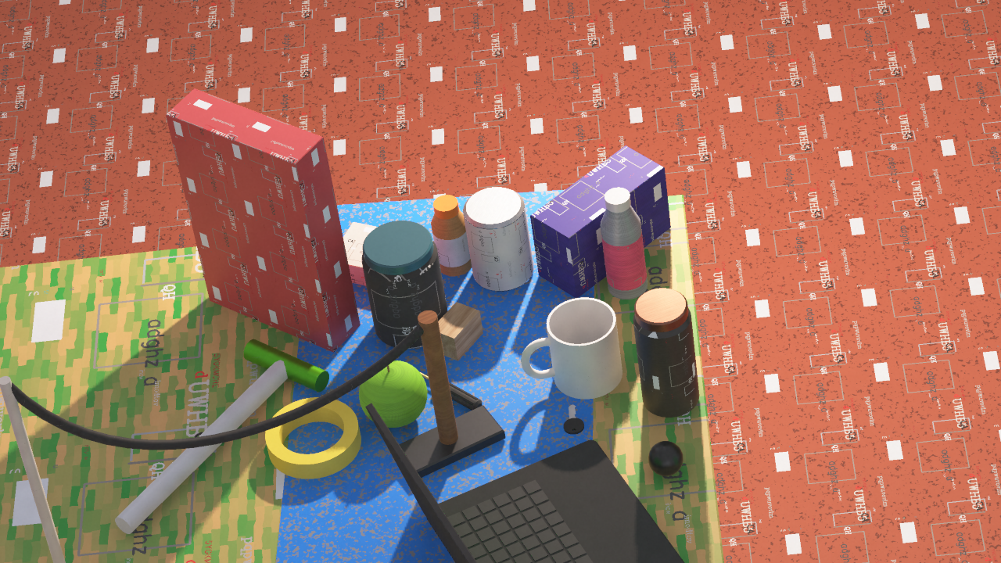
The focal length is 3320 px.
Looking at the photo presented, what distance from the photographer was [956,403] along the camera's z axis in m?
4.769

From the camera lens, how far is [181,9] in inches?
222.93

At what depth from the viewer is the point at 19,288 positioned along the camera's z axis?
4104 mm

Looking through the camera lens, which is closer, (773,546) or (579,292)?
(579,292)

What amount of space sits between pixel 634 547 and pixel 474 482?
22.2cm

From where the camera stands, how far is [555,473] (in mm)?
3748

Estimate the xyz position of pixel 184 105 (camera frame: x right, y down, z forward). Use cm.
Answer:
(-36.8, -20.5, 385.2)

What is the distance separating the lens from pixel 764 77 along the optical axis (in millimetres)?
5353

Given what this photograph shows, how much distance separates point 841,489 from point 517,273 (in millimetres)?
884

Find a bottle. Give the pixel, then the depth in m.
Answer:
[450,236], 3.984 m

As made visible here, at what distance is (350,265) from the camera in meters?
4.019

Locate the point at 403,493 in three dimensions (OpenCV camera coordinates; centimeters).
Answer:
(-11.0, 24.1, 377.0)

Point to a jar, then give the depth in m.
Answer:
[665,353], 3.732 m

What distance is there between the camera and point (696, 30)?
5.461 meters

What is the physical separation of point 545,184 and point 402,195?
22.7 centimetres

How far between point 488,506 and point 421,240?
1.142 ft

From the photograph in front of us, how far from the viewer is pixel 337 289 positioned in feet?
12.838

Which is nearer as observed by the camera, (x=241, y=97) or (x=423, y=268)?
(x=423, y=268)
